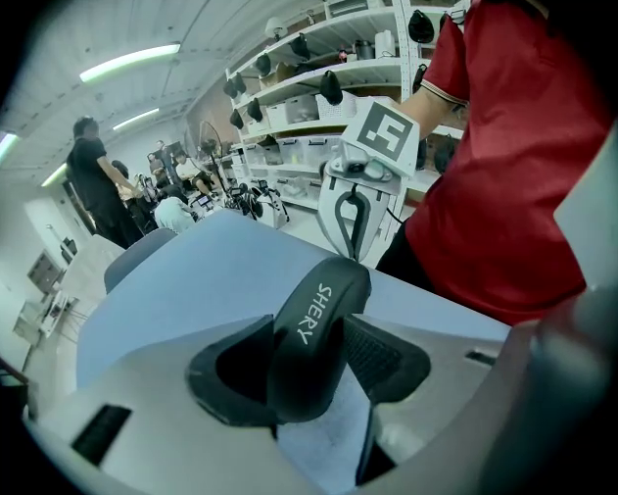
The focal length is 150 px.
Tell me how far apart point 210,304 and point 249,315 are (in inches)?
2.78

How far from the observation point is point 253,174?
198.7cm

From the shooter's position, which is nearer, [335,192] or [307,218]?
[335,192]

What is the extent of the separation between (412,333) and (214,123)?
15.852 feet

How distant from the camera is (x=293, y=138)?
4.212 ft

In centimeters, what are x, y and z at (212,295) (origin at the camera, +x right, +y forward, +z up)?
(-14.9, 20.0, -7.5)

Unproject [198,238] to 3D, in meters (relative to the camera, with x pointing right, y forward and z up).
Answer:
(-0.270, 0.313, 0.020)

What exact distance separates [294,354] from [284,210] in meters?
1.541

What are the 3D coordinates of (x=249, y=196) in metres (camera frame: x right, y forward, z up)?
(-0.638, 1.469, 0.541)

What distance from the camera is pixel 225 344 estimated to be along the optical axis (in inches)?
2.04

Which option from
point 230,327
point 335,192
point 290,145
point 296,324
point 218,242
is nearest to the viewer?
point 230,327

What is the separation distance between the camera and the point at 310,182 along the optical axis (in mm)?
1522

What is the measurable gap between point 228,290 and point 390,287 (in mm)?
236

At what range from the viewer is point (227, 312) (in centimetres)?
18.0

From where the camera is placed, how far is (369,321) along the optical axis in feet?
0.254

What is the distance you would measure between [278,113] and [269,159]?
1.837 ft

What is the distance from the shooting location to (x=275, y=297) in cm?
19.2

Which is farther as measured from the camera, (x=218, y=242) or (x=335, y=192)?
(x=218, y=242)

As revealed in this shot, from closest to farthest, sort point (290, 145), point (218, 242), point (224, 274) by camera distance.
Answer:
1. point (224, 274)
2. point (218, 242)
3. point (290, 145)

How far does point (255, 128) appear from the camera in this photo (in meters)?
1.409

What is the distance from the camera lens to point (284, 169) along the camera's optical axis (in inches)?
61.05

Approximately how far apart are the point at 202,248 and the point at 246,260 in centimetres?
13.0

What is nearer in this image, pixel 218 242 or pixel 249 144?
pixel 218 242
